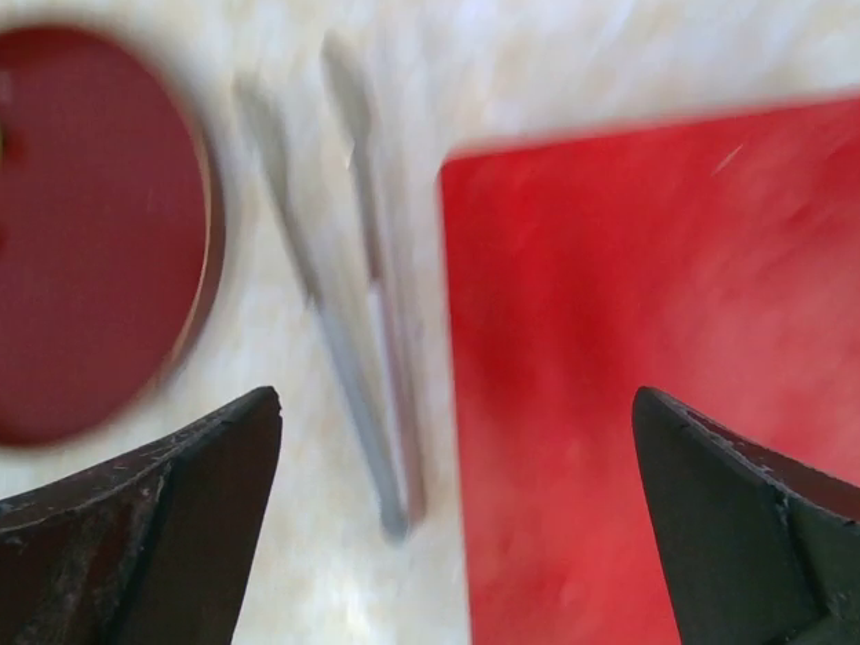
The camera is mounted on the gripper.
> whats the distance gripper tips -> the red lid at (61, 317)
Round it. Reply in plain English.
Something like 15 inches.
